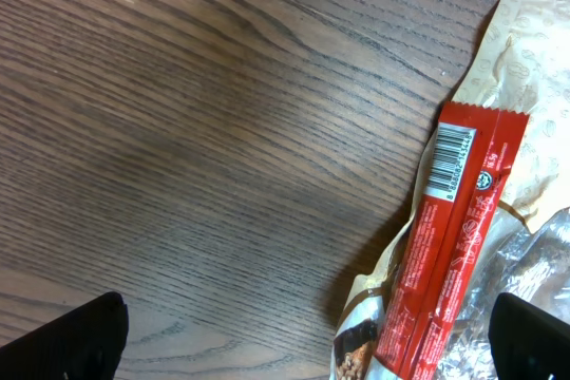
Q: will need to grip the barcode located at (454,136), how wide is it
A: 0.5 in
